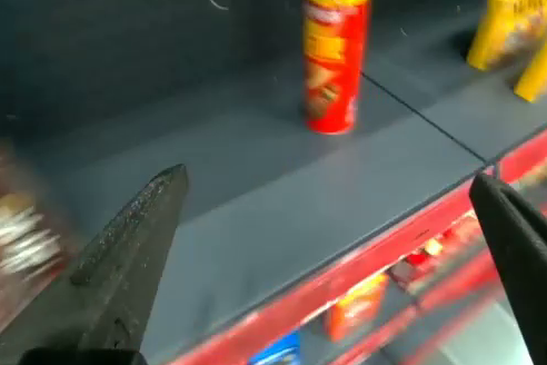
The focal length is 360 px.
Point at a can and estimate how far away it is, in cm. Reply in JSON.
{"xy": [336, 13], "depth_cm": 36.8}
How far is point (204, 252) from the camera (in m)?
0.377
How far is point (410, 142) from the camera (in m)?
0.477
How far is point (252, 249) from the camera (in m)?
0.380
